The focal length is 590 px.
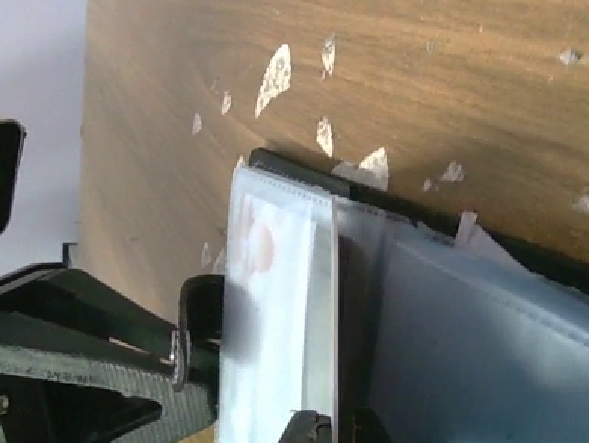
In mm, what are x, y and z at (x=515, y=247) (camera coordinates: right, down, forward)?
(34, 4, 88)

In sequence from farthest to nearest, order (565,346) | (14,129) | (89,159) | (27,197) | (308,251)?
(27,197)
(89,159)
(14,129)
(308,251)
(565,346)

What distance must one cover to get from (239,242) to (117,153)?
0.854 feet

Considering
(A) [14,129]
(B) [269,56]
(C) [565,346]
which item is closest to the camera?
(C) [565,346]

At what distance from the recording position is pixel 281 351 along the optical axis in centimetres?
13.7

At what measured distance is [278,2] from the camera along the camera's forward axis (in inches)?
6.62

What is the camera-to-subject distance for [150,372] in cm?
17.5

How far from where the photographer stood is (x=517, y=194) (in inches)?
3.51

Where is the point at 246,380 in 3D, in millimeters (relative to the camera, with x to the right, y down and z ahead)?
(-12, 42, 155)

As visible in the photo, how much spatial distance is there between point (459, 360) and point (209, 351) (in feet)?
0.328

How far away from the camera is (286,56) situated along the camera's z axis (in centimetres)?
16.3

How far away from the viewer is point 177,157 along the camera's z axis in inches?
10.33

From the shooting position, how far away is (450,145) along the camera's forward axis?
4.05 inches

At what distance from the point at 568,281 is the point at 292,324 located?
0.068 metres

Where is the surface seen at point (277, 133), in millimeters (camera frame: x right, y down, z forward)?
(-5, -25, 169)

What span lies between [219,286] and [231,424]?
39 mm

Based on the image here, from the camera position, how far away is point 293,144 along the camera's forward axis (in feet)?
0.523

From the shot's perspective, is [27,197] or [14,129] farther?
[27,197]

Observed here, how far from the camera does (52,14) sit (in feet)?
1.817

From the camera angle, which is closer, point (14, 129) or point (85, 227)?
point (14, 129)

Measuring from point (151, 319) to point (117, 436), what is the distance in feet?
0.122

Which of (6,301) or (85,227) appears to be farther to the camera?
(85,227)

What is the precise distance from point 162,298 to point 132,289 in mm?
71
